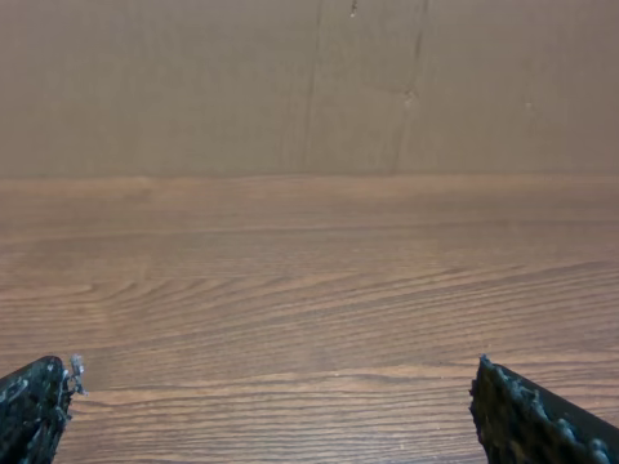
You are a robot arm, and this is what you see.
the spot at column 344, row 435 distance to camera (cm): 27.0
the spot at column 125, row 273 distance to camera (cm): 39.0
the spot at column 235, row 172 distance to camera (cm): 61.5
